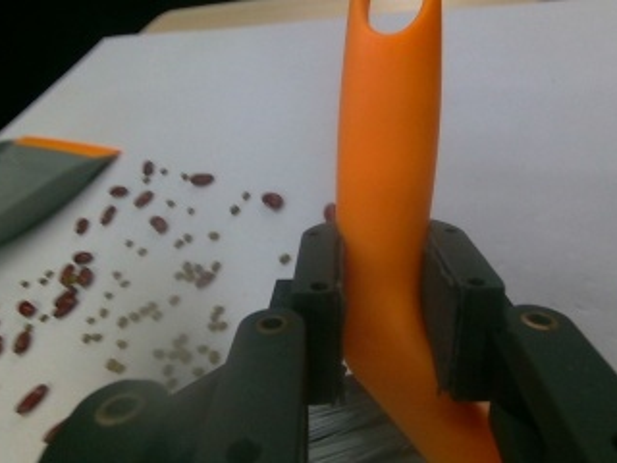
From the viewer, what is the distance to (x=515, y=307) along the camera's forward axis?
7.1cm

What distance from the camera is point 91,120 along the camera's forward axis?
1.408ft

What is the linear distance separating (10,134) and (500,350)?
575mm

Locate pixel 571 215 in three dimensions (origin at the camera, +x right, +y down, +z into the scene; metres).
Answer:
(0.112, -0.007, 0.170)

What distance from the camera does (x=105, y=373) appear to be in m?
0.22

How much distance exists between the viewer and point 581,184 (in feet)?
0.58

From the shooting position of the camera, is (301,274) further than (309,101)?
No

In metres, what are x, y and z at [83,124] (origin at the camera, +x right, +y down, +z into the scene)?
(-0.222, -0.106, 0.430)

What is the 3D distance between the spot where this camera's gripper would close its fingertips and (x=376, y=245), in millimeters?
23

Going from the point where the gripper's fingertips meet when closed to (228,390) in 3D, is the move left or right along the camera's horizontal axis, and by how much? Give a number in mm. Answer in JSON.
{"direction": "left", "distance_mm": 28}

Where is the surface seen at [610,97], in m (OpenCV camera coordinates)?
(0.152, -0.067, 0.198)

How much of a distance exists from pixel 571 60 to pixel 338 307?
23.3cm

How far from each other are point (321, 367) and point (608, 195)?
161 mm

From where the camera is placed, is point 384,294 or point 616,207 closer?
point 384,294

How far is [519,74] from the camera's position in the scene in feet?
0.76

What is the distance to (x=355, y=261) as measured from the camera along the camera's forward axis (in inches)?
3.59

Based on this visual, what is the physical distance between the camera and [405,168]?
0.276ft

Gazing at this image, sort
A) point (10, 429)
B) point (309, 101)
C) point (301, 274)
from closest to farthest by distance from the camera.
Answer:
point (301, 274) → point (10, 429) → point (309, 101)

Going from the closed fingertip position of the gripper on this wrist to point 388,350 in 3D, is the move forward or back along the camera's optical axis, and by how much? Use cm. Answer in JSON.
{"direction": "back", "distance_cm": 2.5}

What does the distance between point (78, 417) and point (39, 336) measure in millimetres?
243

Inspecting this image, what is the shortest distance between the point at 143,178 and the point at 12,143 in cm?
23.0

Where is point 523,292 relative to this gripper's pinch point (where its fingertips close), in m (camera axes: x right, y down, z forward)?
(0.068, 0.016, 0.048)

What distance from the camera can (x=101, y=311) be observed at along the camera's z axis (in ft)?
0.82

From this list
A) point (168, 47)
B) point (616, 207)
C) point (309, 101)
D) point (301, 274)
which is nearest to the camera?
point (301, 274)

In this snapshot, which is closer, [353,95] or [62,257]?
[353,95]

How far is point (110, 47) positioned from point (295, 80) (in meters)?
0.35

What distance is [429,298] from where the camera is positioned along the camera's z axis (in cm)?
8.7
